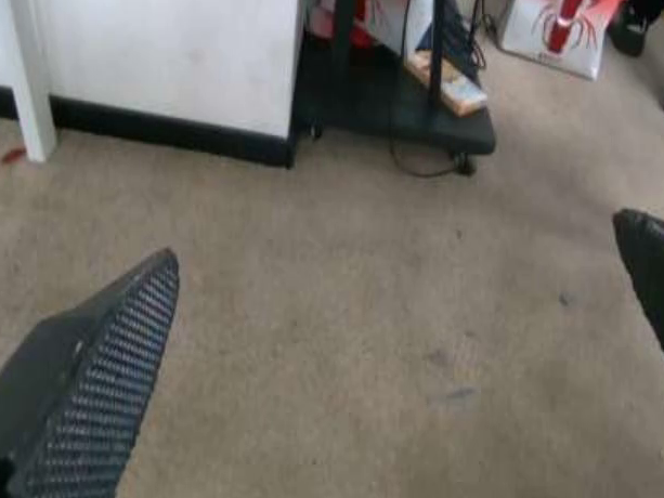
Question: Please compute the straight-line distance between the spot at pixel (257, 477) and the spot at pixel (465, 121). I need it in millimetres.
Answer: 680

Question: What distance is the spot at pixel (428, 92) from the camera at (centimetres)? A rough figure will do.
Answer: 109

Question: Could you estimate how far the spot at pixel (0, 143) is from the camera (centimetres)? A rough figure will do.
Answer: 91

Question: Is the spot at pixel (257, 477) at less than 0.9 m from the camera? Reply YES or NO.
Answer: YES

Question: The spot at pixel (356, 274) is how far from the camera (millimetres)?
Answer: 853

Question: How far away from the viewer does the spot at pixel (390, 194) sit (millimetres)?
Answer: 990

